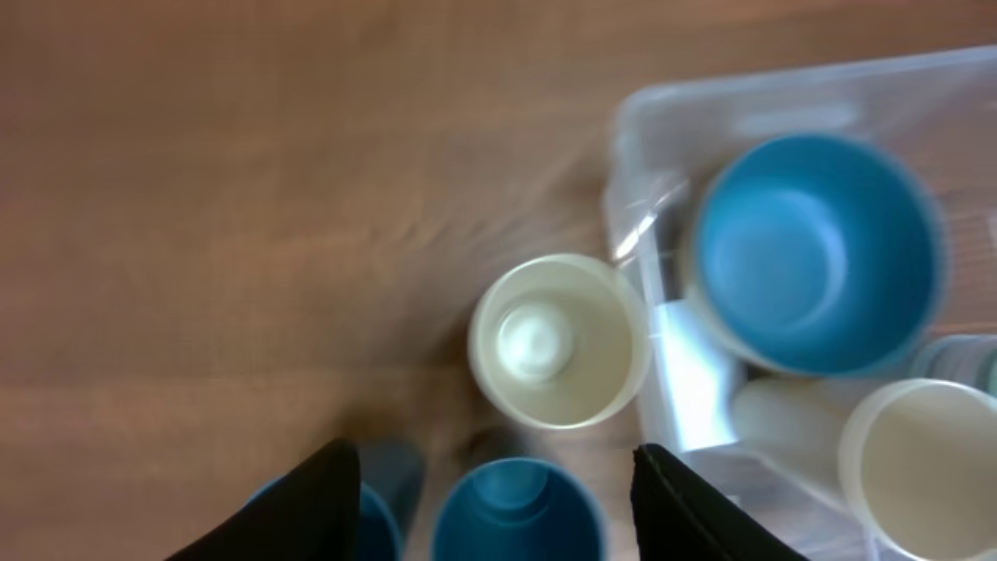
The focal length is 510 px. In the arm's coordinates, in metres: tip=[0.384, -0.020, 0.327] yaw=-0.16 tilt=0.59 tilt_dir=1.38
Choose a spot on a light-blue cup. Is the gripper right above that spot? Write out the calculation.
Light-blue cup: pixel (521, 515)
Going straight down, the gripper lands at: (491, 375)
Error right in the picture ≈ 0.023 m
Error up in the picture ≈ -0.101 m
Picture right, in the arm's axes = (cos(yaw), sin(yaw)) = (cos(-0.16), sin(-0.16)) = (0.987, -0.159)
Picture up, in the arm's axes = (-sin(yaw), cos(yaw)) = (0.159, 0.987)
Move = error right · picture right + error up · picture up = 0.023 · (0.987, -0.159) + (-0.101) · (0.159, 0.987) = (0.007, -0.103) m
Goal = tip + move = (0.384, -0.020) + (0.007, -0.103) = (0.391, -0.123) m
Length of the move = √(0.007² + (-0.103)²) = 0.103 m
Lined up (within 0.02 m)? 0.103 ≥ 0.02, so no
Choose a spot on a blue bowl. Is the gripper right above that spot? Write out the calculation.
Blue bowl: pixel (815, 275)
Going straight down, the gripper lands at: (491, 375)
Error right in the picture ≈ 0.260 m
Error up in the picture ≈ 0.083 m
Picture right, in the arm's axes = (cos(yaw), sin(yaw)) = (cos(-0.16), sin(-0.16)) = (0.987, -0.159)
Picture up, in the arm's axes = (-sin(yaw), cos(yaw)) = (0.159, 0.987)
Move = error right · picture right + error up · picture up = 0.260 · (0.987, -0.159) + 0.083 · (0.159, 0.987) = (0.270, 0.041) m
Goal = tip + move = (0.384, -0.020) + (0.270, 0.041) = (0.654, 0.021) m
Length of the move = √(0.270² + 0.041²) = 0.273 m
Lined up (within 0.02 m)? 0.273 ≥ 0.02, so no
